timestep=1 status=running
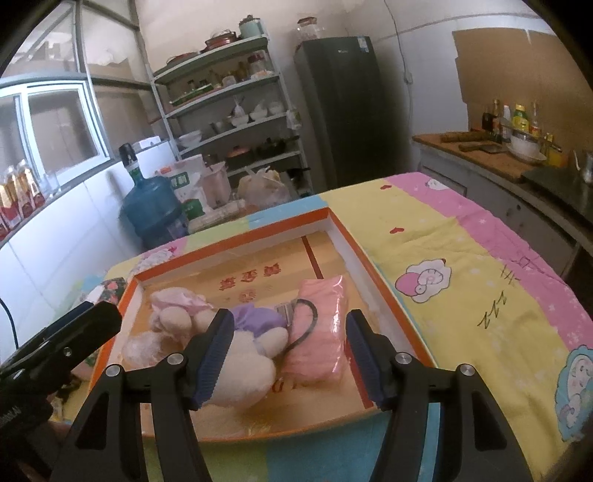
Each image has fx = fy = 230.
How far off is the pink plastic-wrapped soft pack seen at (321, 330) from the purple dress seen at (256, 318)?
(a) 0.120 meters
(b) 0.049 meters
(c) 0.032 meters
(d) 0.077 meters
(b)

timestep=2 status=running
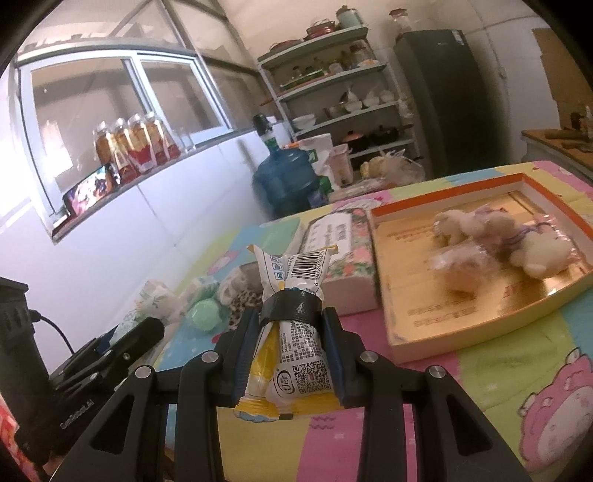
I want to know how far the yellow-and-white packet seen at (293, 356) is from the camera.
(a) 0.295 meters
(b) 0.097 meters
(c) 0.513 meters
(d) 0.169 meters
(b)

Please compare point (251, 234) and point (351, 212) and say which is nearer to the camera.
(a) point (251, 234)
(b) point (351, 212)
(b)

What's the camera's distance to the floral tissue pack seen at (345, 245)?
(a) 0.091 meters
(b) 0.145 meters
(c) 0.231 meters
(c)

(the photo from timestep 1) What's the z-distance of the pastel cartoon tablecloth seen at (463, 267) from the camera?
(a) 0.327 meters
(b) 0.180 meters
(b)

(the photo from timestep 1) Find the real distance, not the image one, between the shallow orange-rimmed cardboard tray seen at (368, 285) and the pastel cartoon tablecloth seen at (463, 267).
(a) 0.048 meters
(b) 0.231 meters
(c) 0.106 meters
(c)

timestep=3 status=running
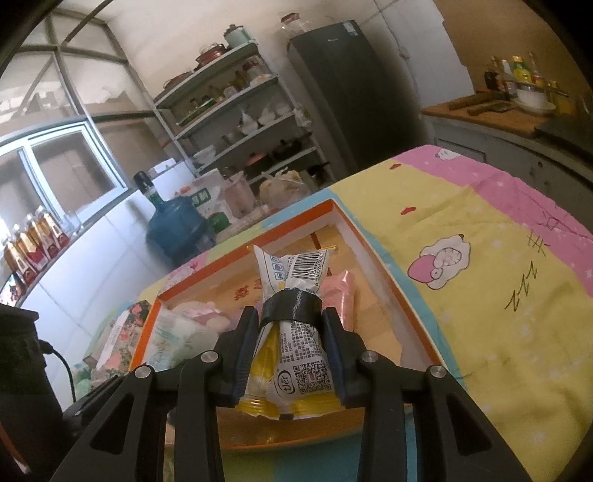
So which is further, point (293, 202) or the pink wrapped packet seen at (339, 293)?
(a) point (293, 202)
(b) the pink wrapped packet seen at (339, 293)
(a)

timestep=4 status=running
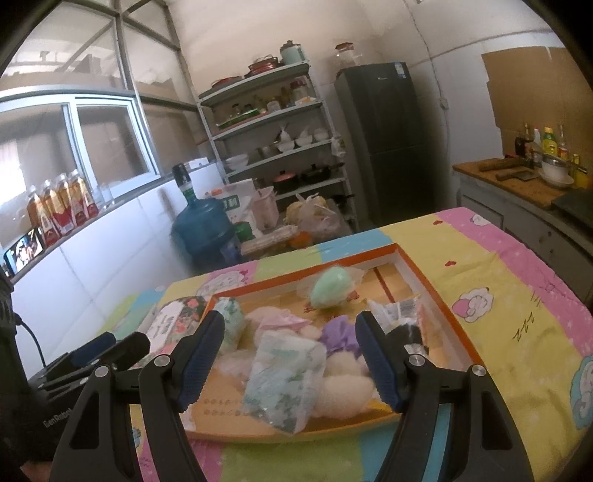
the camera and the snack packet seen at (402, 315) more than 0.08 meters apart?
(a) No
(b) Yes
(b)

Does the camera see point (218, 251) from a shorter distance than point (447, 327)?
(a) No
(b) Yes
(a)

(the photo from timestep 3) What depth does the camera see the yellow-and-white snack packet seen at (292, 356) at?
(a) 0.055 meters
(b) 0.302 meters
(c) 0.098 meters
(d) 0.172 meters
(c)

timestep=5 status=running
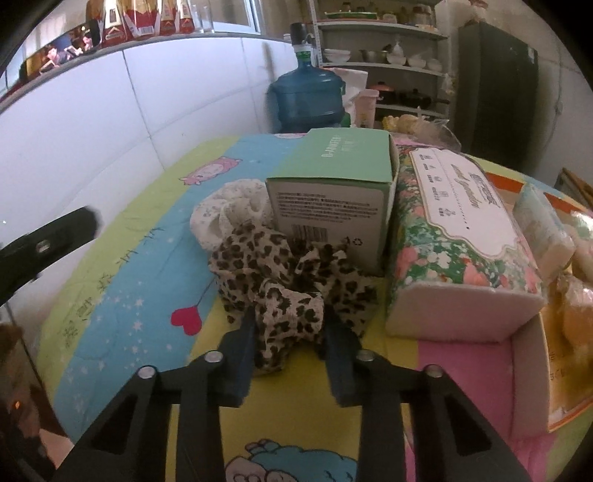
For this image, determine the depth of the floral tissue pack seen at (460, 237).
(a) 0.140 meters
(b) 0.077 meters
(b)

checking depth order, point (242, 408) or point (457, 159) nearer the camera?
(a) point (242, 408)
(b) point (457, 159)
(a)

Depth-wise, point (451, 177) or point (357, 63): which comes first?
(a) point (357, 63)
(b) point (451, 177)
(b)

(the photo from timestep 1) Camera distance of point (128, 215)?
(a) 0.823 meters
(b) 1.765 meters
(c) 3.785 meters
(a)

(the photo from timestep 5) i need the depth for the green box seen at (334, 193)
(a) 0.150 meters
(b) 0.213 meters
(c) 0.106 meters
(c)

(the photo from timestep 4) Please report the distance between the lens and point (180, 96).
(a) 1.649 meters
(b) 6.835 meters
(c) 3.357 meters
(a)

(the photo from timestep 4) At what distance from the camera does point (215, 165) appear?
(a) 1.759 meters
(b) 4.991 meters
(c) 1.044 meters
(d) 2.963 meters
(a)

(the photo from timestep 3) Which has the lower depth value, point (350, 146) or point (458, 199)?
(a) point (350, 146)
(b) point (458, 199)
(b)

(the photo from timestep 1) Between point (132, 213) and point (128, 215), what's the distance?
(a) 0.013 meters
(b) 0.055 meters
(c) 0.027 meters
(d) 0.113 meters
(c)

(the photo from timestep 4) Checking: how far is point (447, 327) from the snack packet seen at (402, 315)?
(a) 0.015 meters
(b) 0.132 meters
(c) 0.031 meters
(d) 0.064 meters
(d)

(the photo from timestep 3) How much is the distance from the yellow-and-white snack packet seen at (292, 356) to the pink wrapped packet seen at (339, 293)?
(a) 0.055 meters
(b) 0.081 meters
(b)

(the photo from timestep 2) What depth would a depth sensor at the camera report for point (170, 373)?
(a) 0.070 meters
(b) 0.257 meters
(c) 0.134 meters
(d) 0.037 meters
(a)

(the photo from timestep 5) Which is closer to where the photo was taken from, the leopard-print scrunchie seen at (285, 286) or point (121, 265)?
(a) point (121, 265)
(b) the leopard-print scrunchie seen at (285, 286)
(b)

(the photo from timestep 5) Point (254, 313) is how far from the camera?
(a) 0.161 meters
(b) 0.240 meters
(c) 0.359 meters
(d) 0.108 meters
(d)

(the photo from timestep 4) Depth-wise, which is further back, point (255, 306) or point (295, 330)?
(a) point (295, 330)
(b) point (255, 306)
(b)

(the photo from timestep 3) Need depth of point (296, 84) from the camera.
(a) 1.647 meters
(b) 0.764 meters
(a)

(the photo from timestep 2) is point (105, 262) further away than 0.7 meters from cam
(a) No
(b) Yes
(a)

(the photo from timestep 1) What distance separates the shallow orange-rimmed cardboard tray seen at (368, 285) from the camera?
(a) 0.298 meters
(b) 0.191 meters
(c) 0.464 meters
(b)

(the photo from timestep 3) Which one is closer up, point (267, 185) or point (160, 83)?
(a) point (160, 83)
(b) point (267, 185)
(b)

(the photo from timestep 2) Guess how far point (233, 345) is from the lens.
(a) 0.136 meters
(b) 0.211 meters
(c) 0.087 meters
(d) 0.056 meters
(c)

